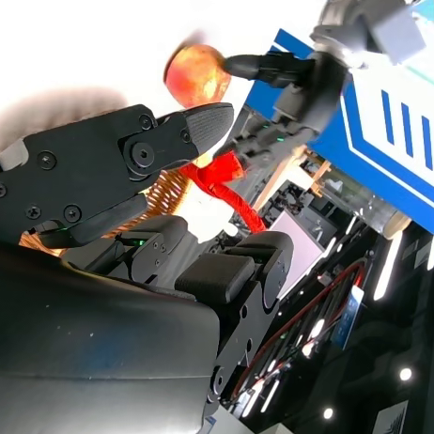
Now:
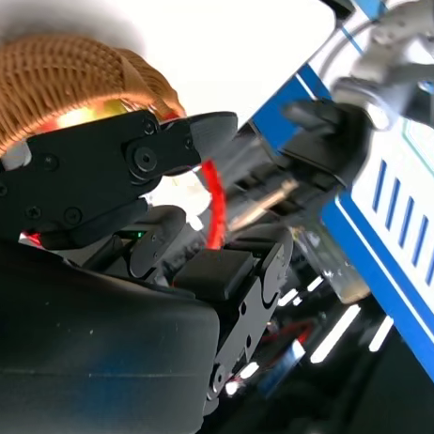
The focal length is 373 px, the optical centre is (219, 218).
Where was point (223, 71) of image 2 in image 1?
hidden
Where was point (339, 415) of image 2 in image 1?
[419, 341]
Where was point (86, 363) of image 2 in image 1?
on the gripper
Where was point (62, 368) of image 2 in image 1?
on the gripper
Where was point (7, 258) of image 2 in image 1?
on the gripper
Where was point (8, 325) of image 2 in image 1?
on the gripper
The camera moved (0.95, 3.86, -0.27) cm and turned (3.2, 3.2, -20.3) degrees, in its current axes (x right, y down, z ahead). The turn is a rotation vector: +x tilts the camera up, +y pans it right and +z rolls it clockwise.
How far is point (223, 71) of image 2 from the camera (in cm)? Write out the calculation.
Match in image 1: hidden, so can't triangulate
Estimated depth ≈ 54.9 cm
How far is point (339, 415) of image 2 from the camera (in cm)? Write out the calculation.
Match in image 1: (419, 341)
Lens distortion: small
Corrected for the turn = (419, 341) rotated by (-3.2, -3.2, 20.3) degrees = (340, 420)
Parallax in y = 420 - 415 = 5 px, too small to triangulate
Estimated depth ≈ 358.7 cm
